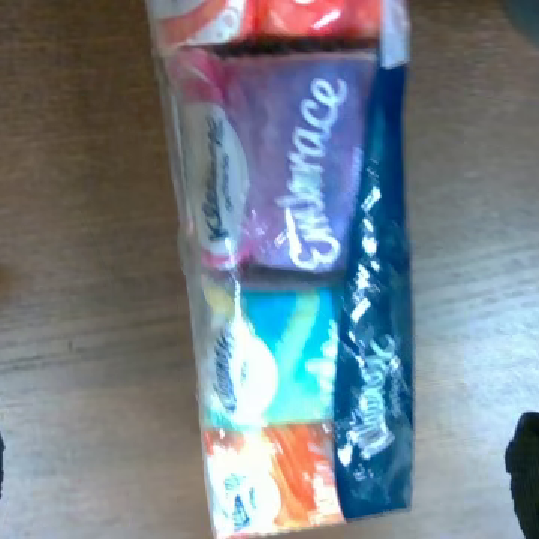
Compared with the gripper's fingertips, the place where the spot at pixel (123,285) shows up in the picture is higher.
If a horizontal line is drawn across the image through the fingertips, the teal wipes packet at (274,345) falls above it.
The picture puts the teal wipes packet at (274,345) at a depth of 0.131 meters.
